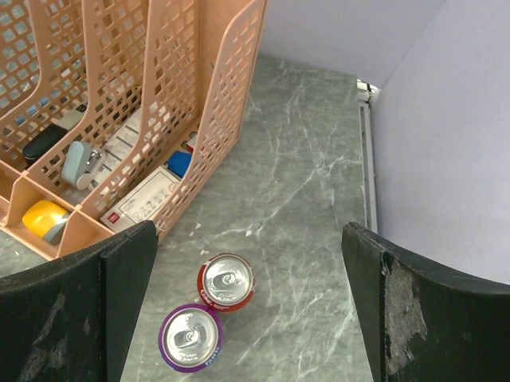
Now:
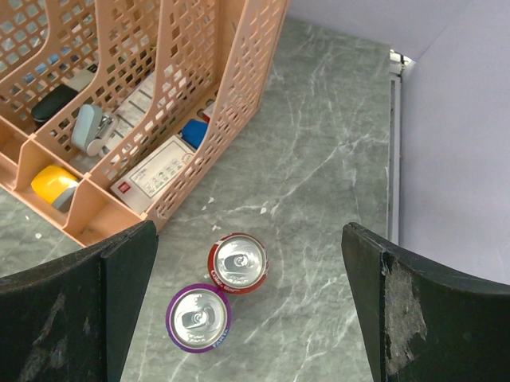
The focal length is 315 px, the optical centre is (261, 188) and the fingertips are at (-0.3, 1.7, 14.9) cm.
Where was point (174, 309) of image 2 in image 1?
[167, 329]
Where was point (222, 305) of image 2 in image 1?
[213, 322]
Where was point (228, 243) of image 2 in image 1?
[215, 262]
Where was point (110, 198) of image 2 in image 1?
[100, 228]
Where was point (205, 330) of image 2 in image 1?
[197, 348]
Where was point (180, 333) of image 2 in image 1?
[173, 353]
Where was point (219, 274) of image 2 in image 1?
[208, 293]
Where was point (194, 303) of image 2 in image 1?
[186, 322]
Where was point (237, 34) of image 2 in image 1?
[214, 72]
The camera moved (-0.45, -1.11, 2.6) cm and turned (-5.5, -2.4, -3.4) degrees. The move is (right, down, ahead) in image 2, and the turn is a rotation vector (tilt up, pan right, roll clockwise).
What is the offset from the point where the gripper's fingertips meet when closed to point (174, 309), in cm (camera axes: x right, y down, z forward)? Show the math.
In image 1: (167, 329)
Lens distortion: small
Corrected for the turn = (167, 329) rotated by (5.5, 2.4, 3.4) degrees = (177, 288)
Shift in y = 288 − 309 = -21 px
Pixels from centre = 288 − 188 = 100 px
Depth = (focal length × move down − pixels from centre × move ahead) ÷ shift = (315 × (-1.11) − 100 × 2.6) ÷ (-21) = (-349.65 − 260) ÷ (-21) = -609.65 ÷ (-21) = 29.0 cm
Right of the camera ≈ -8.0 cm
Down from the camera ≈ 11.3 cm
Offset = (right, down, depth) − fingertips = (-8.0, 11.3, 29.0) − (-0.3, 1.7, 14.9) = (-7.7, 9.6, 14.1) cm
If I closed now, would that point be between the fingertips? no
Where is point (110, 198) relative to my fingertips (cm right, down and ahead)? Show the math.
In image 1: (100, 228)
Lens distortion: small
Corrected for the turn = (100, 228) rotated by (5.5, 2.4, 3.4) degrees = (116, 188)
Shift in y = 188 − 198 = -10 px
Pixels from centre = 188 − 188 = 0 px
Depth = (focal length × move down − pixels from centre × move ahead) ÷ shift = (315 × (-1.11) − 0 × 2.6) ÷ (-10) = (-349.65 − 0) ÷ (-10) = -349.65 ÷ (-10) = 35.0 cm
Right of the camera = (x − centre x) × depth ÷ focal length = (110 − 261) × 35.0 ÷ 315 = -16.8 cm
Down from the camera = (y − centre y) × depth ÷ focal length = (198 − 188) × 35.0 ÷ 315 = 1.1 cm
Offset = (right, down, depth) − fingertips = (-16.8, 1.1, 35.0) − (-0.3, 1.7, 14.9) = (-16.5, -0.6, 20.1) cm
If I closed now, would that point be between the fingertips? no
